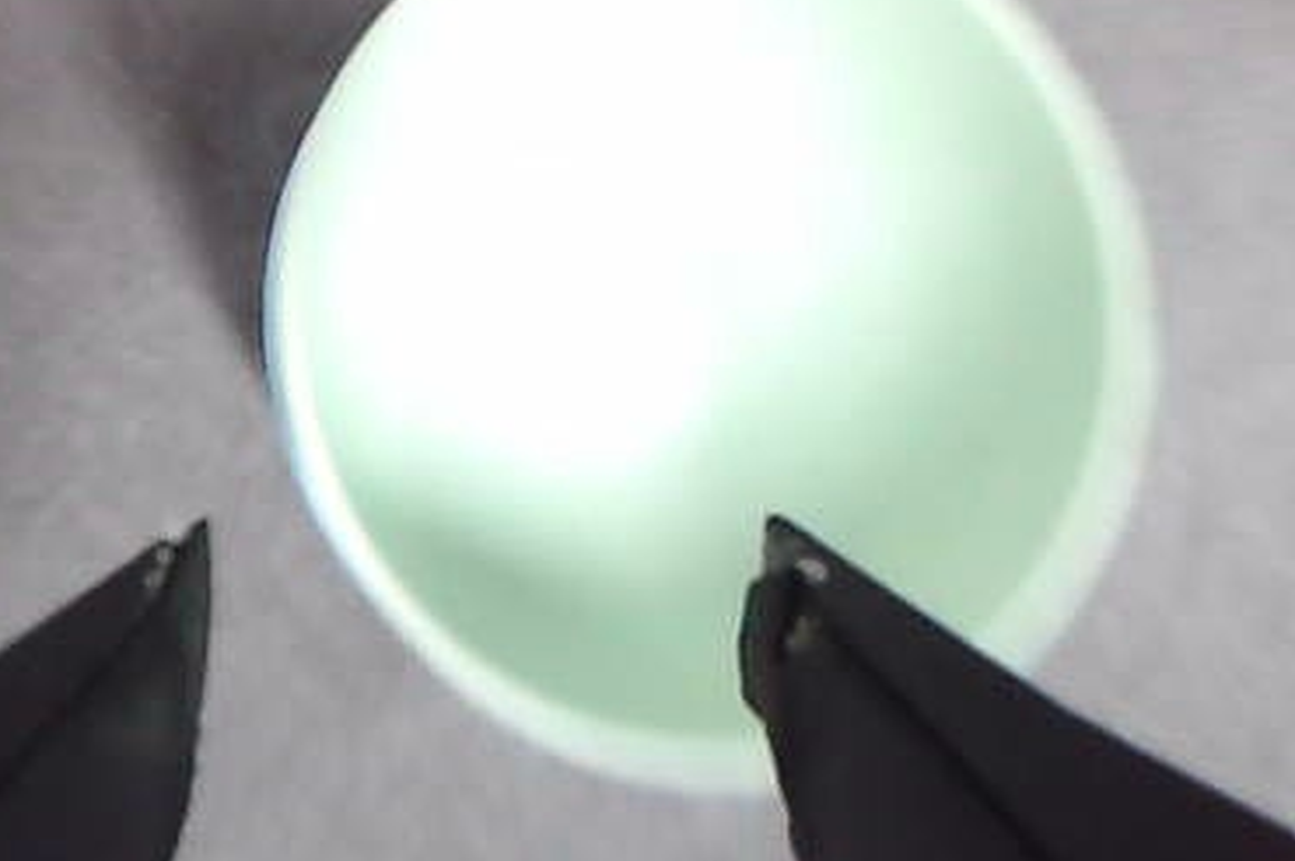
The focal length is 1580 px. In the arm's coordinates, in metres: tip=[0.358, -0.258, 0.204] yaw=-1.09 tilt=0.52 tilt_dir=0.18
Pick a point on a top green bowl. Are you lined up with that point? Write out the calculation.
Top green bowl: at (705, 306)
Going straight down, the gripper lands at: (324, 540)
Offset right in the picture ≈ 0.075 m
Offset up in the picture ≈ 0.046 m
Picture right, in the arm's axes = (cos(yaw), sin(yaw)) = (cos(-1.09), sin(-1.09)) = (0.462, -0.887)
Picture up, in the arm's axes = (-sin(yaw), cos(yaw)) = (0.887, 0.462)
Move = offset right × picture right + offset up × picture up = 0.075 × (0.462, -0.887) + 0.046 × (0.887, 0.462) = (0.075, -0.045) m
Target = tip + move = (0.358, -0.258) + (0.075, -0.045) = (0.433, -0.303) m
Length of the move = √(0.075² + (-0.045)²) = 0.087 m
Lined up (within 0.02 m)? 0.087 ≥ 0.02, so no
